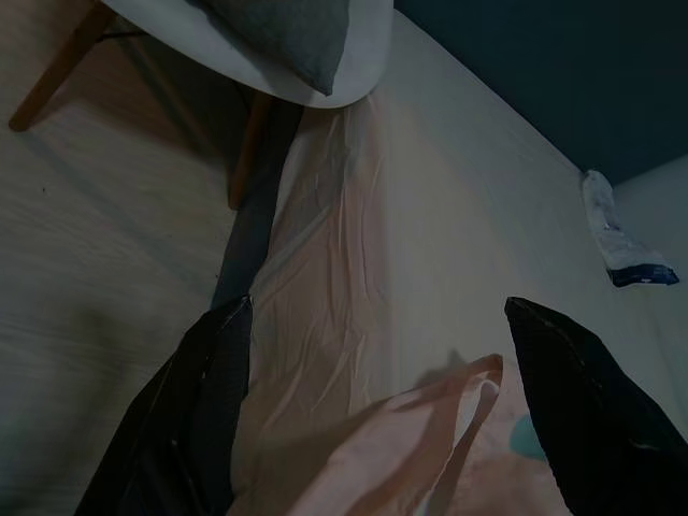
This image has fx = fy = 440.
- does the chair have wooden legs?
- yes, the legs look like wood.
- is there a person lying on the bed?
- no, nobody's there
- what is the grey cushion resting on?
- the white chair
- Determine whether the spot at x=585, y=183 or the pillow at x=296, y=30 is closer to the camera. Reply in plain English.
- Between the spot at x=585, y=183 and the pillow at x=296, y=30, the one closer to the camera is the pillow at x=296, y=30.
